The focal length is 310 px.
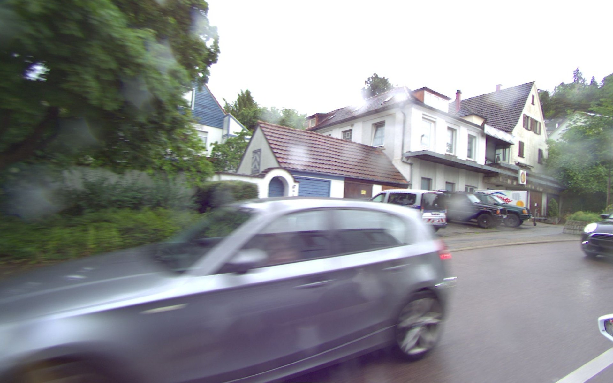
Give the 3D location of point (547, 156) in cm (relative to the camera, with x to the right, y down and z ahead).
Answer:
(2215, -333, 2914)

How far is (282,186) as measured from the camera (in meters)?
14.2

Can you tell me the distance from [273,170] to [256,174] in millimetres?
1191

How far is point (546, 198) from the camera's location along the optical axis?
2700cm

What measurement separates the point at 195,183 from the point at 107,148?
2.03 m

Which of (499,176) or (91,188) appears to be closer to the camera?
(91,188)

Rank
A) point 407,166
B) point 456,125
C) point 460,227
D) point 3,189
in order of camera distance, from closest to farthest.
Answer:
point 3,189
point 460,227
point 407,166
point 456,125

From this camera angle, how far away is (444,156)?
19218 millimetres

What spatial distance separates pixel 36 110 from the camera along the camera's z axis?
17.2 feet

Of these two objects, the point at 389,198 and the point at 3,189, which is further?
the point at 389,198

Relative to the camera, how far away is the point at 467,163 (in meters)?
21.1

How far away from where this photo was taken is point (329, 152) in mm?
17152

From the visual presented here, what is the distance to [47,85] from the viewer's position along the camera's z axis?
4476mm

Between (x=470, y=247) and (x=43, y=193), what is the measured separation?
434 inches

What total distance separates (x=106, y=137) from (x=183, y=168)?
439cm

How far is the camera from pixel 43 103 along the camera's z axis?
5486 millimetres

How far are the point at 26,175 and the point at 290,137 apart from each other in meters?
10.5

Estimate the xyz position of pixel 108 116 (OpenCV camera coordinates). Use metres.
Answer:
(-4.05, -1.49, 6.35)

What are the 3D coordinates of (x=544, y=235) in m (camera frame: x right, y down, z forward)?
(8.26, 1.41, 11.00)

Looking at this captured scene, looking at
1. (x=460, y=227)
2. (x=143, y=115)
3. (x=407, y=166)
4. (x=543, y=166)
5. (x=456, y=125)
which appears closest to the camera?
(x=143, y=115)

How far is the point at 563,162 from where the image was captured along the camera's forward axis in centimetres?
2803

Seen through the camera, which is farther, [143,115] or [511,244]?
[511,244]

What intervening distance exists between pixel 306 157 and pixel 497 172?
16.4 metres
